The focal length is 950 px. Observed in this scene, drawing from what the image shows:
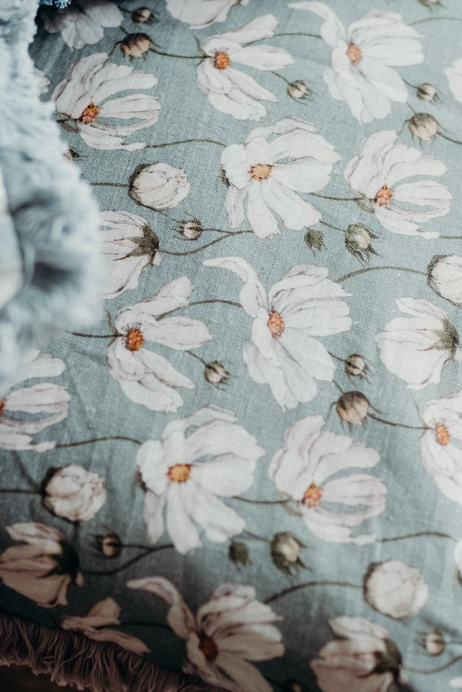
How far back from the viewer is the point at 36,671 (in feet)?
1.84

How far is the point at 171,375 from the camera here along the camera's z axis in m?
0.51

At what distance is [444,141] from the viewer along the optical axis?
0.57 m

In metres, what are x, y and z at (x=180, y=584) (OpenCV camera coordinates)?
(-0.03, 0.12, 0.49)

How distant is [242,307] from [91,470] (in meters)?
0.12

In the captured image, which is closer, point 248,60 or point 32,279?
point 32,279

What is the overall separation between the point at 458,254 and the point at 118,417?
217 mm

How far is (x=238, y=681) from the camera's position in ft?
1.67

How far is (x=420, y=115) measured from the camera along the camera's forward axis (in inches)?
22.7

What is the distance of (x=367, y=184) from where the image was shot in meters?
0.56

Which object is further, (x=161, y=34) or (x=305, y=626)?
(x=161, y=34)

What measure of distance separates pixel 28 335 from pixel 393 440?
0.65ft

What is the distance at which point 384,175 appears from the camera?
0.56 metres

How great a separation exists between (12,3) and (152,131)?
10 centimetres

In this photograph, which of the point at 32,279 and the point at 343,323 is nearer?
the point at 32,279

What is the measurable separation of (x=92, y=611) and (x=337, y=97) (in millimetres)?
330

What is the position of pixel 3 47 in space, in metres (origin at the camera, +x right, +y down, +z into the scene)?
(-0.12, -0.15, 0.49)

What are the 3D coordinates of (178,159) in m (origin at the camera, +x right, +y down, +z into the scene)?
(-0.03, -0.11, 0.55)

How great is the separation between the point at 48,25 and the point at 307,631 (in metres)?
0.40

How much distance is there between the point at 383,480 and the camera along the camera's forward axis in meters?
0.49

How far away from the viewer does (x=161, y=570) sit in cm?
49
